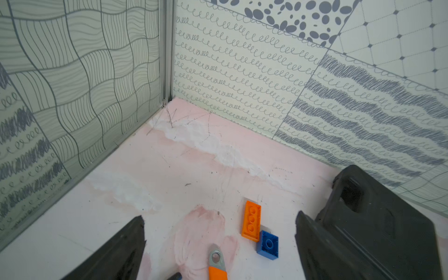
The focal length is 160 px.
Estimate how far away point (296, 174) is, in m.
0.429
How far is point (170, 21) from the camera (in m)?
0.404
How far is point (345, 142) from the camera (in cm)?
46.3
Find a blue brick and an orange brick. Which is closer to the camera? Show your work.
Blue brick: pixel (268, 243), depth ≈ 27.8 cm
Orange brick: pixel (252, 211), depth ≈ 31.7 cm
Depths: 27.8 < 31.7
Answer: blue brick
